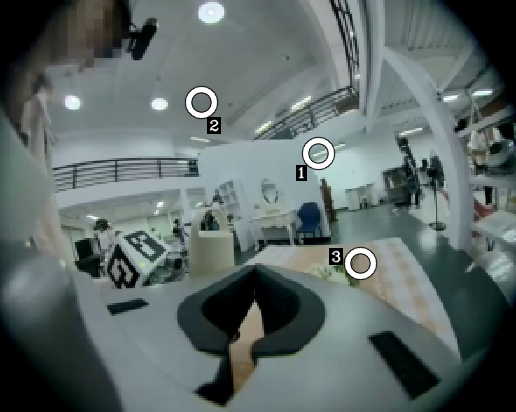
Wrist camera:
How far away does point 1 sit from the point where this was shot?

4.10m

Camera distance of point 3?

0.31m

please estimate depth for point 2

4.06m

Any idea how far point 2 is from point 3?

6.50m

